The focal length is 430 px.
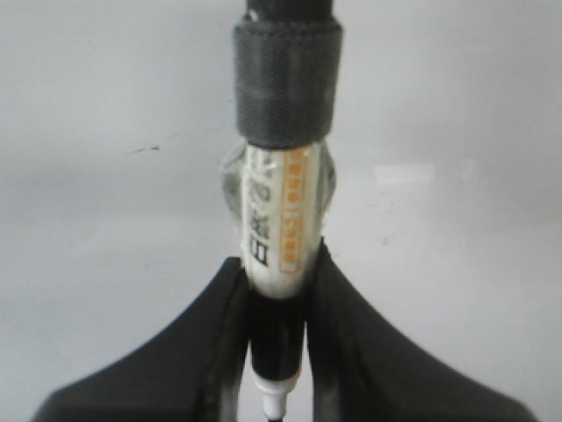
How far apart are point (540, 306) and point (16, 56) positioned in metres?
0.262

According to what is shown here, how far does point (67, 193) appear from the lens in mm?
163

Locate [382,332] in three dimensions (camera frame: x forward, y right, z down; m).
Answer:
(0.082, 0.019, 0.027)

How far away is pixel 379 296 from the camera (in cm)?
22.0

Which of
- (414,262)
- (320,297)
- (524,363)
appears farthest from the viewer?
(524,363)

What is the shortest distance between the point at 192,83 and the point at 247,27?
2.41 inches

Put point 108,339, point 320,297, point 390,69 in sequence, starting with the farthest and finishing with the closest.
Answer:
point 108,339
point 390,69
point 320,297

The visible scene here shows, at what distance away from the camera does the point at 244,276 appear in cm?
10.9

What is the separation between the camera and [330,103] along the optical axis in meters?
0.086

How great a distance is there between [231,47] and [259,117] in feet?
0.176

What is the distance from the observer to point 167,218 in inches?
6.86

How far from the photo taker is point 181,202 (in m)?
0.169

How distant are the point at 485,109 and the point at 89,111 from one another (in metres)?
0.132

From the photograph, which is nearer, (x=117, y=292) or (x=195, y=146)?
(x=195, y=146)

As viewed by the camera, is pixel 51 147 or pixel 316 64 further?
pixel 51 147

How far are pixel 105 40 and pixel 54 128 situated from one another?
0.038 m

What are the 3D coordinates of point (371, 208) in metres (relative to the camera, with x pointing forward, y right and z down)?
(0.178, 0.037, 0.007)

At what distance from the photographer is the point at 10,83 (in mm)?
132

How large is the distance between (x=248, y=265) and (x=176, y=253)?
3.61 inches

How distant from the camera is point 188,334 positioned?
0.078 metres

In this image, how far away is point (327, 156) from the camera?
9.6cm

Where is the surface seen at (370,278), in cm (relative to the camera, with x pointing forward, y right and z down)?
(20.9, 4.3, 4.2)

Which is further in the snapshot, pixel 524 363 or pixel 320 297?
pixel 524 363
